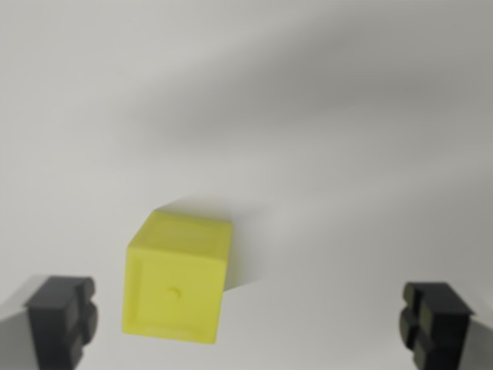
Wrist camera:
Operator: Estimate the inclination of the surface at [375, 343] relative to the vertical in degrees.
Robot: 90
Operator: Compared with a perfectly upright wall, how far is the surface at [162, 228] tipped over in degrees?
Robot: 2
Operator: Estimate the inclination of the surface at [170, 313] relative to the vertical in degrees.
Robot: 89
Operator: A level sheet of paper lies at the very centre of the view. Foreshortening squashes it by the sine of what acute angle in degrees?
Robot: 74
